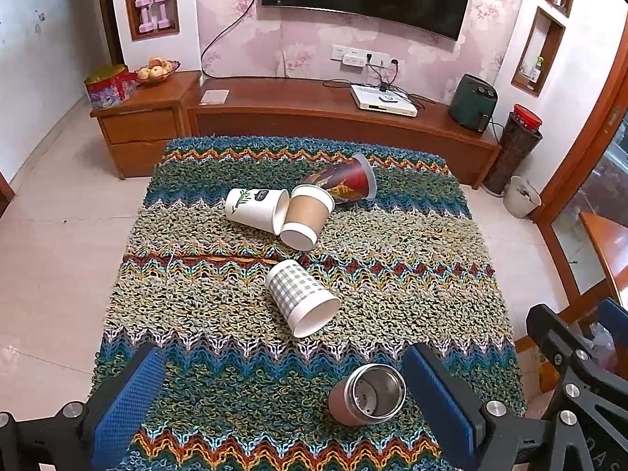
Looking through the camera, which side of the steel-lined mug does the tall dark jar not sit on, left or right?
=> left
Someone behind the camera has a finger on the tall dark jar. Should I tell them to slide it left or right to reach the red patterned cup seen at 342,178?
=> left
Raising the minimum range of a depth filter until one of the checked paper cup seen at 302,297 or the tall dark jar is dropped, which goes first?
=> the checked paper cup
